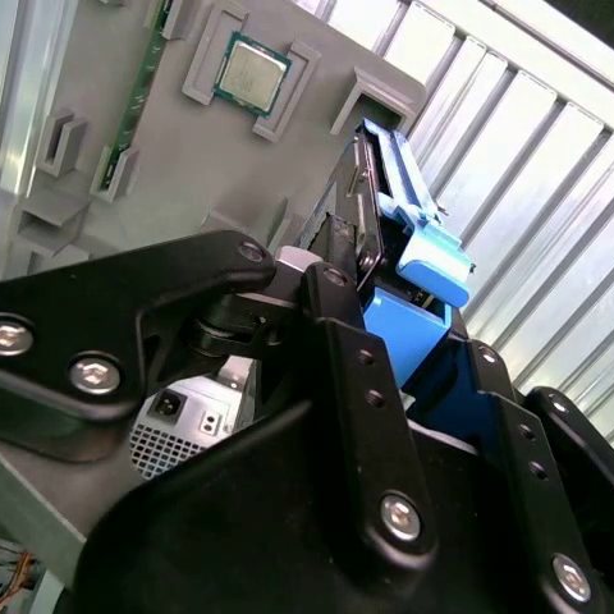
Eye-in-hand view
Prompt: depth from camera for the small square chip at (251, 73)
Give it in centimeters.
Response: About 30.0 centimeters.

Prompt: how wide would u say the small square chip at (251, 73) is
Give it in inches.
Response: About 1.4 inches.

